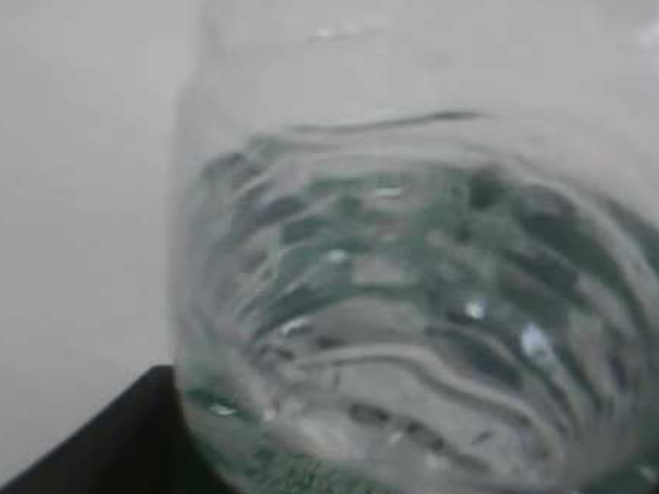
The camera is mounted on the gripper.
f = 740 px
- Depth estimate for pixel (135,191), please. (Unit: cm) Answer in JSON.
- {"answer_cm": 22.3}
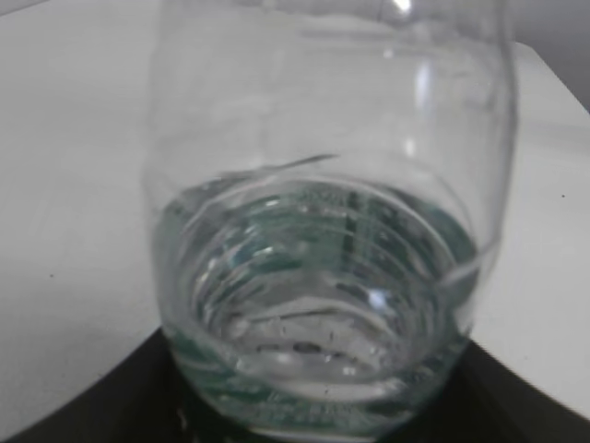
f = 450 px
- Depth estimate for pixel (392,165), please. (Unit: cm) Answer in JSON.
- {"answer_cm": 28.1}
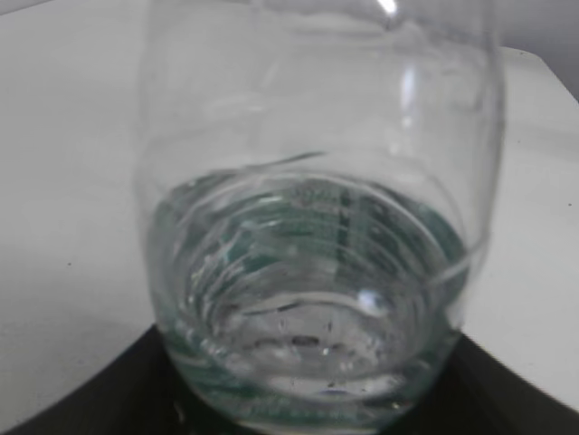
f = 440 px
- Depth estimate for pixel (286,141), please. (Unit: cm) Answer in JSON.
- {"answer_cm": 29.7}
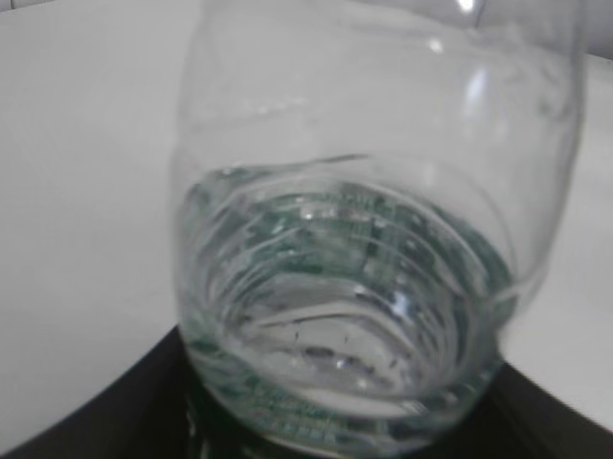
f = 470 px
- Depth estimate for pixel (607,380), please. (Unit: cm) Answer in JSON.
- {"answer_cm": 18.8}
